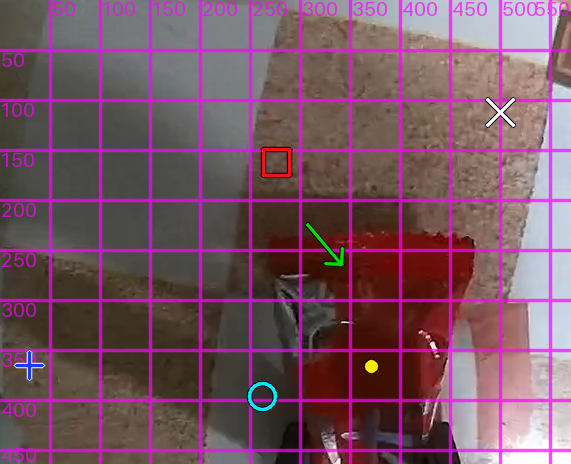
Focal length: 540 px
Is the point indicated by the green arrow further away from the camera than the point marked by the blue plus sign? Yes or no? no
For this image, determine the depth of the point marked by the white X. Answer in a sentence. The distance between the camera and the point marked by the white X comes out to 0.111 m.
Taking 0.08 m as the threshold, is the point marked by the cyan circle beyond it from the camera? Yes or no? yes
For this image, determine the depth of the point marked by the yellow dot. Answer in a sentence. The point marked by the yellow dot appears at a camera distance of 0.105 m.
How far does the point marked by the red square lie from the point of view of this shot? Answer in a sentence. Relative to the camera, the point marked by the red square sits at a depth of 0.120 m.
